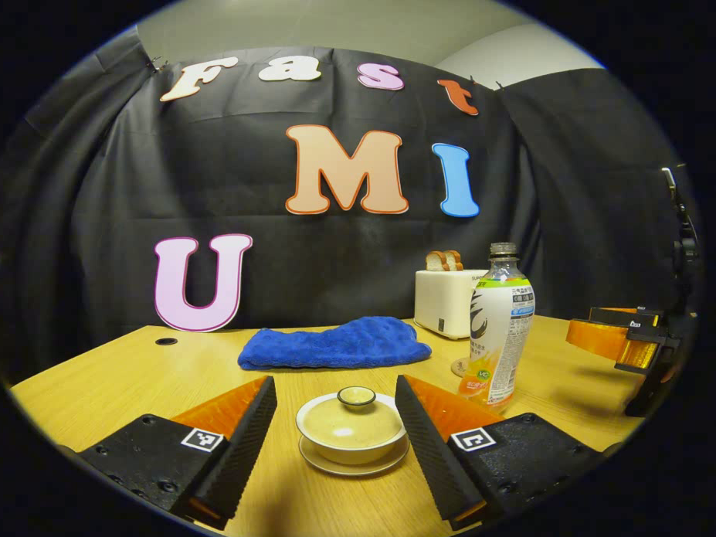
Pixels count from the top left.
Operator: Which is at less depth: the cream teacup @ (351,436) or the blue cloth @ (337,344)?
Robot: The cream teacup
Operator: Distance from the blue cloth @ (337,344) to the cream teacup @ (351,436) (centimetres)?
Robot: 29.9 cm
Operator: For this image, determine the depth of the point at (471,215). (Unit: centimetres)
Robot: 81.9 cm
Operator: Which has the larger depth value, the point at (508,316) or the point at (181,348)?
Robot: The point at (181,348)
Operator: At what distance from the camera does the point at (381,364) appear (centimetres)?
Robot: 40.0 cm
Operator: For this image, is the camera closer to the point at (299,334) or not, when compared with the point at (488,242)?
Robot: Yep
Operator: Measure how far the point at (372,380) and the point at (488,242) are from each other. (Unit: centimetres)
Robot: 75.1 cm
